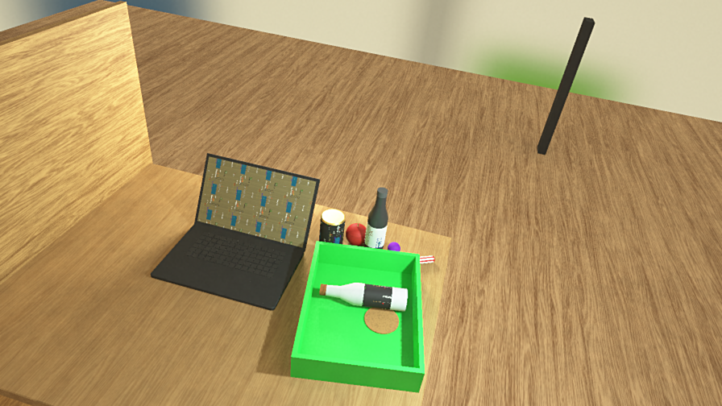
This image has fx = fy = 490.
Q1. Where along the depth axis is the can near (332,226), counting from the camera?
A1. Roughly 4.7 feet

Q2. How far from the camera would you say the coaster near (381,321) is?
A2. Roughly 4.3 feet

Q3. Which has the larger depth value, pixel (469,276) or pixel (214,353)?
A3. Pixel (469,276)

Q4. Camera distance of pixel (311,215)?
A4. Roughly 4.8 feet

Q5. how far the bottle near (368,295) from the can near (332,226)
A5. Roughly 0.8 feet

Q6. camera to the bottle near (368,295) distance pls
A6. Roughly 4.3 feet

